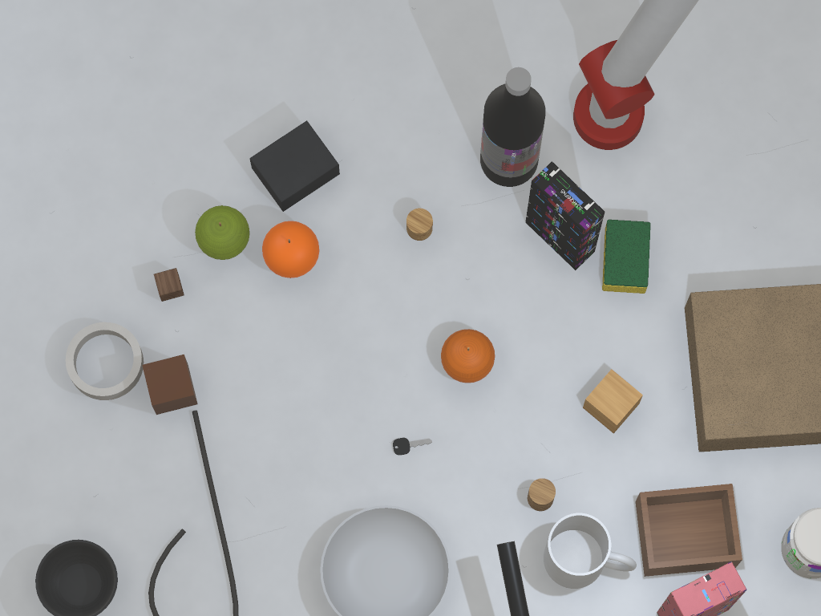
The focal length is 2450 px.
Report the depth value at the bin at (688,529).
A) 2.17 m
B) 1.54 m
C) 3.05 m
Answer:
C
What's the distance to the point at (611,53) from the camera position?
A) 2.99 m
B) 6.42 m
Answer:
A
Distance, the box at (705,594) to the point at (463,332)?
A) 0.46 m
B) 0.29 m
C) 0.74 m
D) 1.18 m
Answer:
A
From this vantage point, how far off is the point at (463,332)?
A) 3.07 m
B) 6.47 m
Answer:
A
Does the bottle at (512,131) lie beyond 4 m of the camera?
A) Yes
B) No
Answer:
B
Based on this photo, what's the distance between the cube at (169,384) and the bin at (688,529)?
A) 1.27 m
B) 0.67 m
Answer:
B
